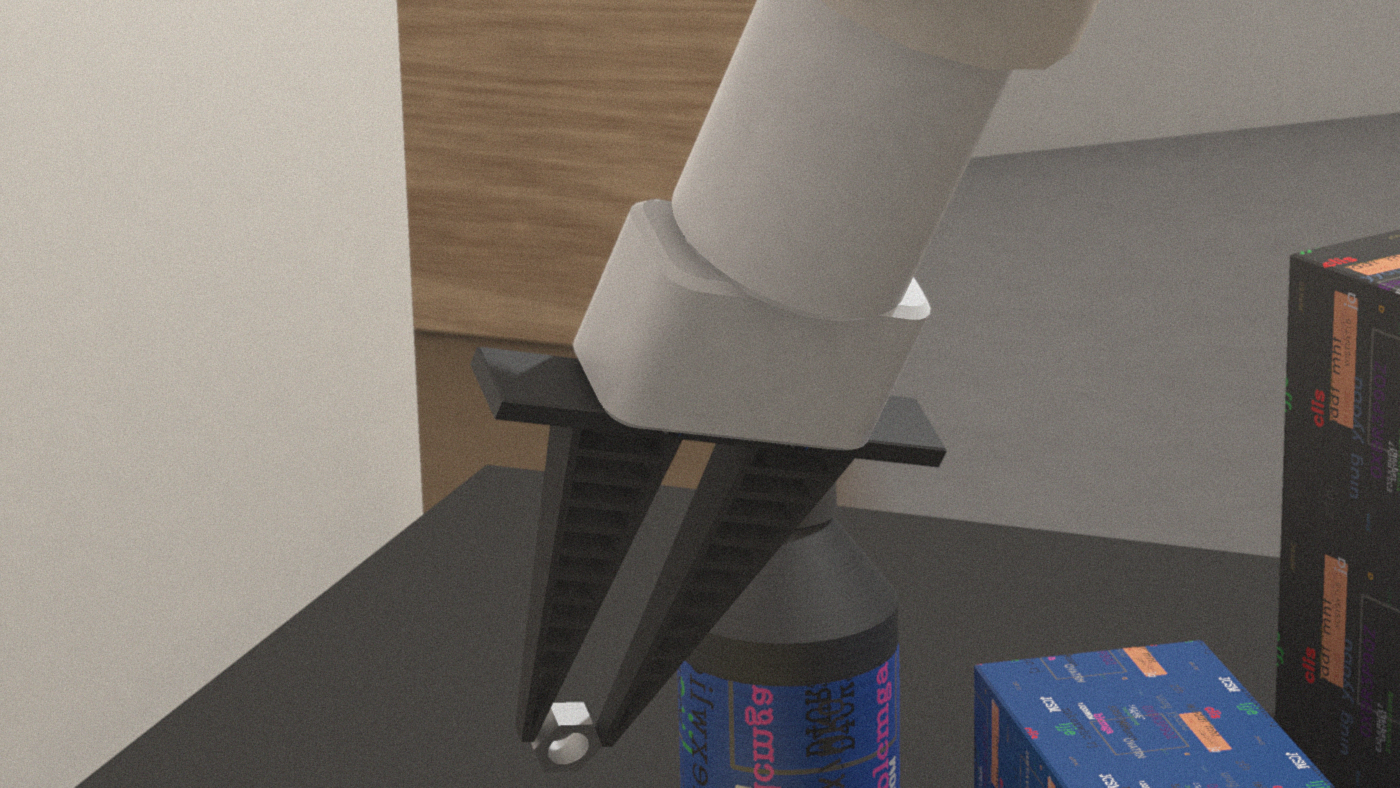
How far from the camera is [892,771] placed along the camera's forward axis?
106.4 cm

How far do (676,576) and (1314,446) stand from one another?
29.8 cm

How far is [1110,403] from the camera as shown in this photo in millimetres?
3330

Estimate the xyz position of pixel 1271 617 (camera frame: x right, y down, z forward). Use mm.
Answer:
(203, 79, 1281)

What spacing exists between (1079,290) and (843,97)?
2.905 meters

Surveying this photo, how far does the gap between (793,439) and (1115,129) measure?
3.398 meters

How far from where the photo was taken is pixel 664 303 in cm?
80.8

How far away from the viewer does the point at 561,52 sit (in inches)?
134.88

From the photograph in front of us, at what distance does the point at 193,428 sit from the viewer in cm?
129.4

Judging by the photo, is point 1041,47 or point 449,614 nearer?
point 1041,47

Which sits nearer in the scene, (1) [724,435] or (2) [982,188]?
(1) [724,435]

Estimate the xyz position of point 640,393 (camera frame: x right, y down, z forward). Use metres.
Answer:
(-0.014, 0.000, 0.819)

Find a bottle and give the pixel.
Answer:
(798, 673)

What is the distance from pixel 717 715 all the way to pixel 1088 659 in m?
0.113

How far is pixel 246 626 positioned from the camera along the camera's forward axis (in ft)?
4.422

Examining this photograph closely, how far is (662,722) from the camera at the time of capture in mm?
1208

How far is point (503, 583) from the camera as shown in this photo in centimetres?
132.9

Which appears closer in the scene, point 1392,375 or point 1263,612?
point 1392,375
